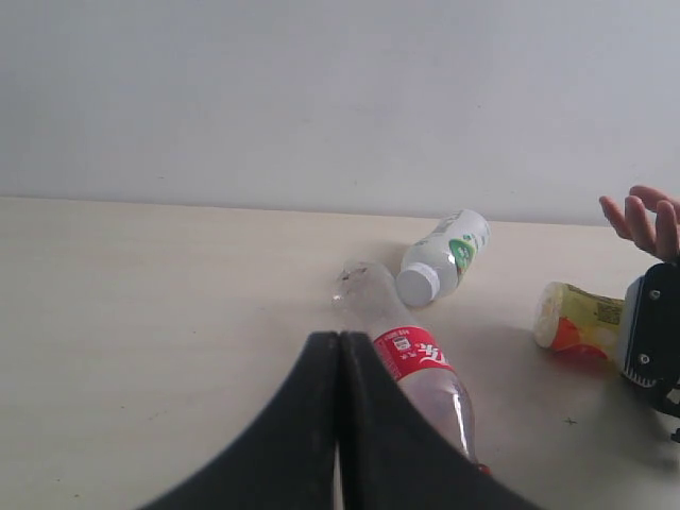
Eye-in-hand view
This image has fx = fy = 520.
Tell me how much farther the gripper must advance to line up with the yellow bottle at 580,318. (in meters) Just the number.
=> 0.308
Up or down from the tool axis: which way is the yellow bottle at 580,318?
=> down
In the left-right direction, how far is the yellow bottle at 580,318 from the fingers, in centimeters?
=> 21.2 to the right
